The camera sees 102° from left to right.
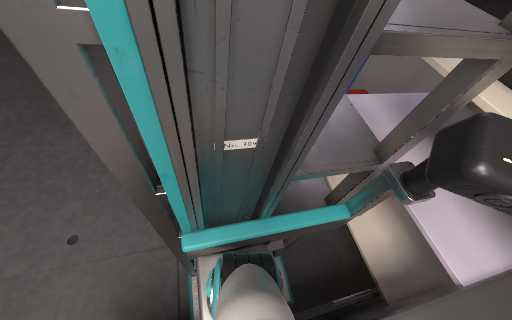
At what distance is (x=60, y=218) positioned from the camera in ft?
4.41

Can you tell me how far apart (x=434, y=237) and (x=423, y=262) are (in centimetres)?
50.9

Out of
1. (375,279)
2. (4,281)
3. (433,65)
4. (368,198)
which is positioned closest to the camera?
(368,198)

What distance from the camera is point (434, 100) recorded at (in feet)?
1.12

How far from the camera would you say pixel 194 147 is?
0.724ft

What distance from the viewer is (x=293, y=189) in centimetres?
68.4

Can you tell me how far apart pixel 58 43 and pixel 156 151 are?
12.5 cm

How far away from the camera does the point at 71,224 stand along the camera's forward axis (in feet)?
4.38

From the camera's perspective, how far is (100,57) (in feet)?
0.57

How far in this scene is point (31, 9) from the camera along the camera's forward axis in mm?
124

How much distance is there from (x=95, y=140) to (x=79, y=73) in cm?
7.9

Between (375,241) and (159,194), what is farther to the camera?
(375,241)

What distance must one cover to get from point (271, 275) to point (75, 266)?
146.0 cm

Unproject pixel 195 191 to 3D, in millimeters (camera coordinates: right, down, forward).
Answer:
(-82, 42, 281)

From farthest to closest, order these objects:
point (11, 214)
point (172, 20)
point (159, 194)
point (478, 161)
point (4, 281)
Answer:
point (11, 214) > point (4, 281) > point (159, 194) > point (478, 161) > point (172, 20)

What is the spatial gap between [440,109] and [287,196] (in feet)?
1.42

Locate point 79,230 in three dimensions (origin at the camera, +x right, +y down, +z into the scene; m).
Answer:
(-1.118, 0.447, 1.323)

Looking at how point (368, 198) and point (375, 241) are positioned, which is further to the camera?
point (375, 241)

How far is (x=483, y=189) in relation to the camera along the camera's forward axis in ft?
0.69

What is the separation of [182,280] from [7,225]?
3.689 feet

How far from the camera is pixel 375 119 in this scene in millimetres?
1106

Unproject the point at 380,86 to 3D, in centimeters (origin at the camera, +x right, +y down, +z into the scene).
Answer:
(123.5, -72.9, 207.2)

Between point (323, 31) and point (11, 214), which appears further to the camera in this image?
point (11, 214)
